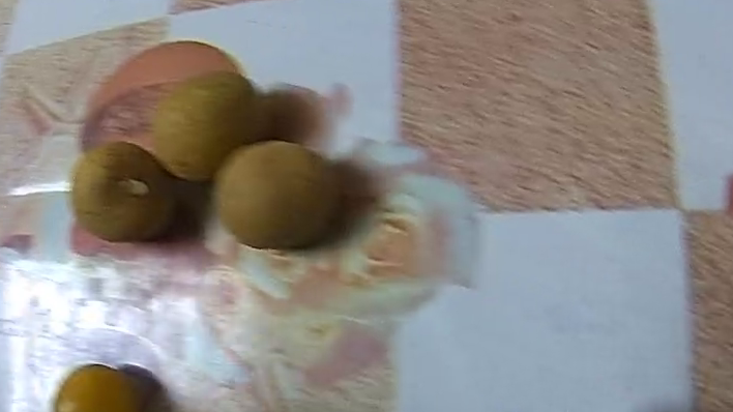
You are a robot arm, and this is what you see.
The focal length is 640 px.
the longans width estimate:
28 mm
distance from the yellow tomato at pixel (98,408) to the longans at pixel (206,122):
70 mm
